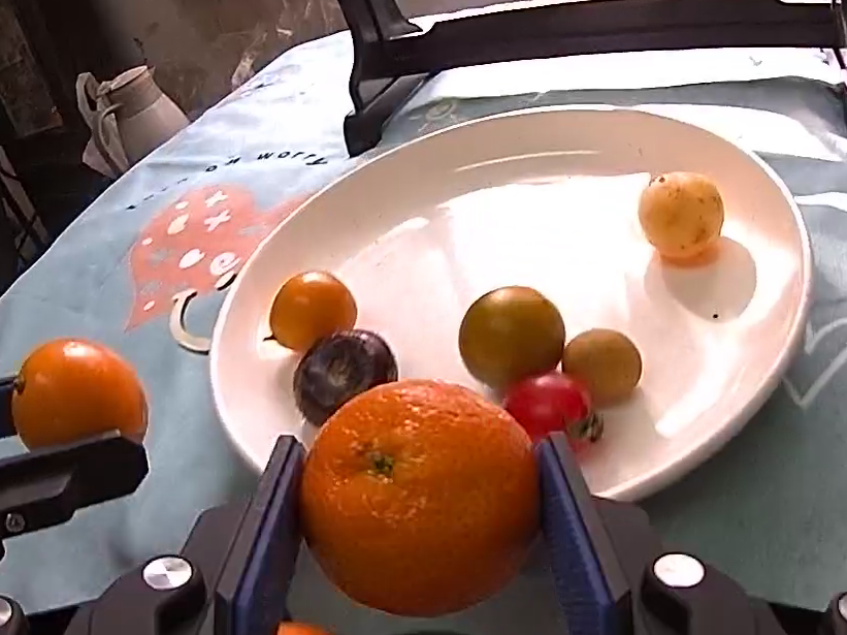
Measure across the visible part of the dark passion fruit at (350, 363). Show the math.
True span ≈ 4.3 cm
Edges: (294, 398), (386, 342)
Span in the image = √((386 − 294)² + (398 − 342)²) = 108 px
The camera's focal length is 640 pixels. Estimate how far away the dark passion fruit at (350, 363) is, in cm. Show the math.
Distance from the camera = focal length × true span / span in the image = 640 × 4.3 / 108 = 25.5 cm
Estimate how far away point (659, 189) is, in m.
0.245
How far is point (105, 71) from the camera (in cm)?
143.7
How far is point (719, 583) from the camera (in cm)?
7.2
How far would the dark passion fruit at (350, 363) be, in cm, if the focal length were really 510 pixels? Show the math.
Distance from the camera = focal length × true span / span in the image = 510 × 4.3 / 108 = 20.3 cm
